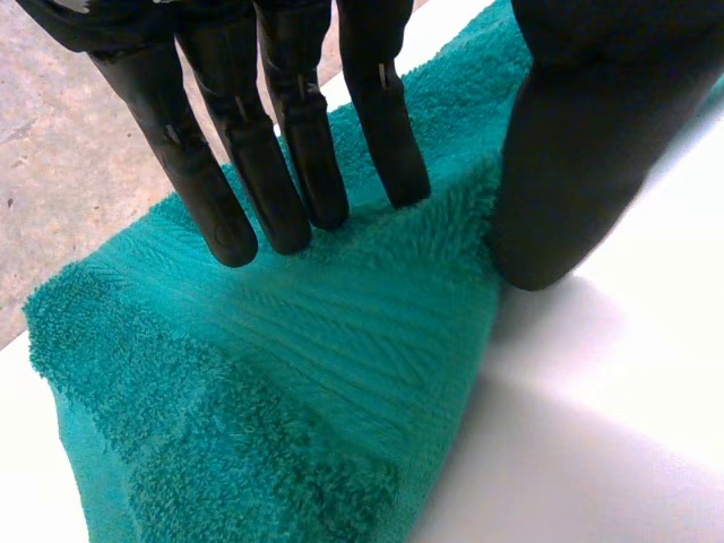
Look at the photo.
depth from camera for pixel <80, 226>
Pixel <80, 226> lies at roughly 46.3 cm from the camera.
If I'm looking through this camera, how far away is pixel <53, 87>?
Pixel <53, 87> appears at a camera distance of 43.4 cm.
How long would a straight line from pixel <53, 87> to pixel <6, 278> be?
Measured point to point, pixel <53, 87> and pixel <6, 278> are 19.4 cm apart.
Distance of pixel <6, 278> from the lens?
The distance from the camera to pixel <6, 278> comes out to 43.1 cm.
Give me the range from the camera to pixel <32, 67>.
Seen from the camera, pixel <32, 67> lies at a depth of 42.2 cm.
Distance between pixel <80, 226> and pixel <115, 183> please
The estimated distance from pixel <115, 183> to pixel <80, 226> is 5.8 cm.
